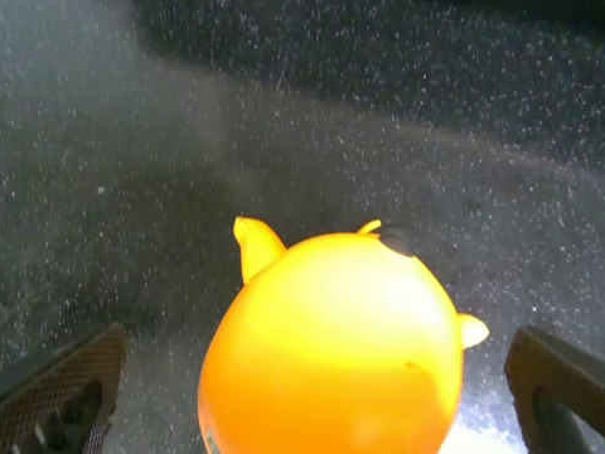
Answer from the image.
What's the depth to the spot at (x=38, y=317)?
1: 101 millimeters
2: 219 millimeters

2

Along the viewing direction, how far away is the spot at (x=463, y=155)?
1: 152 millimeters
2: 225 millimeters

2

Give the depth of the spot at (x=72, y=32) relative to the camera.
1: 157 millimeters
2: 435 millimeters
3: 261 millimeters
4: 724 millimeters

3

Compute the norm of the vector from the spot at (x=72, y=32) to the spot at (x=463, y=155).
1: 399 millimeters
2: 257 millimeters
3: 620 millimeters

2

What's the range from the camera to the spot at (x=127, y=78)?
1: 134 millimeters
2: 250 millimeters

2

